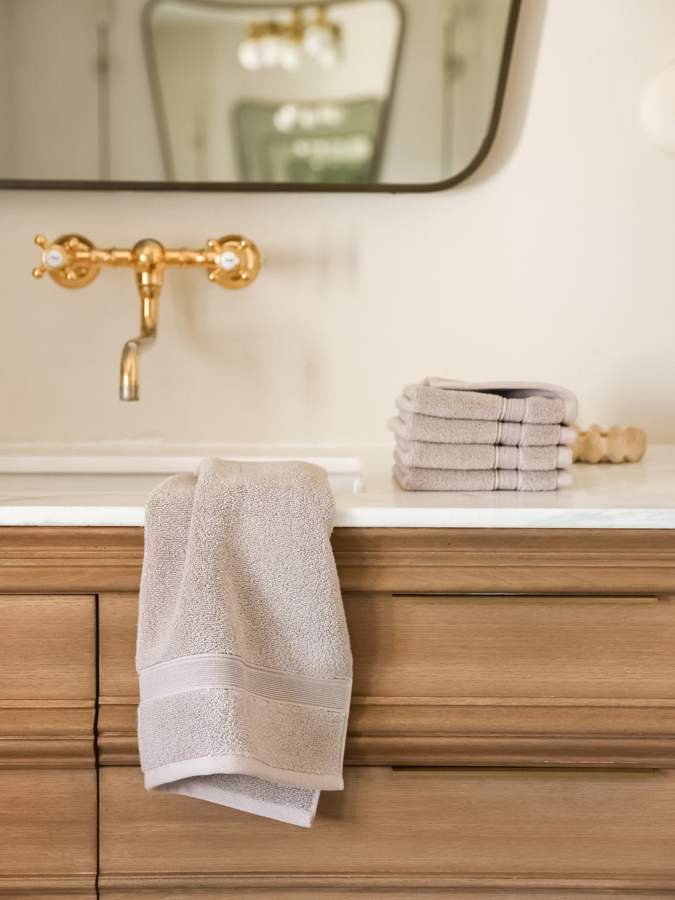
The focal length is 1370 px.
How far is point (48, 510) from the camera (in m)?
1.251
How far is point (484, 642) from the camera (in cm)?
127.4
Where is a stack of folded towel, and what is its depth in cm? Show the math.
Position in the image: (483, 435)
Edge pixels: (397, 437), (573, 434)
Span in pixels = √((573 − 397)² + (437 − 434)²) = 176 px
True span ≈ 17.5 cm
Distance = focal length × true span ÷ span in pixels = 1370 × 17.5 ÷ 176 = 136.2 cm
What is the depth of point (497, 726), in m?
1.274
